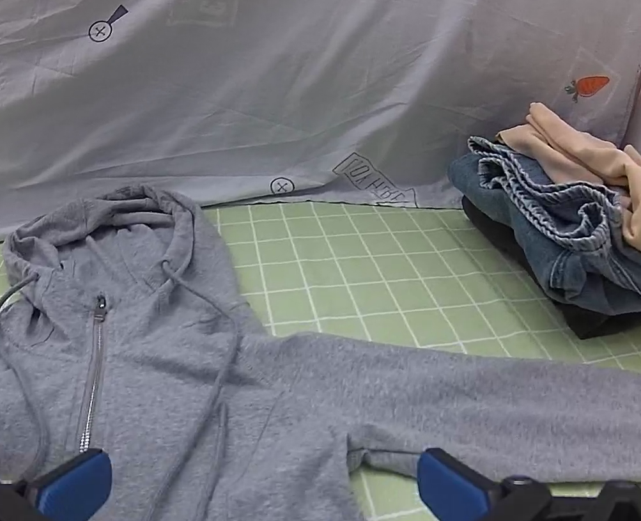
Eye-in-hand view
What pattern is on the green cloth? The green cloth has a grid of thin white lines.
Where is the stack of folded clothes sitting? It is sitting on a surface covered with a green cloth, in front of a pale grey fabric backdrop.
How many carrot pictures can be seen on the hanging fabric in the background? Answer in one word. One
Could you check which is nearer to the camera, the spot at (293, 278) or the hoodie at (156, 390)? hoodie at (156, 390)
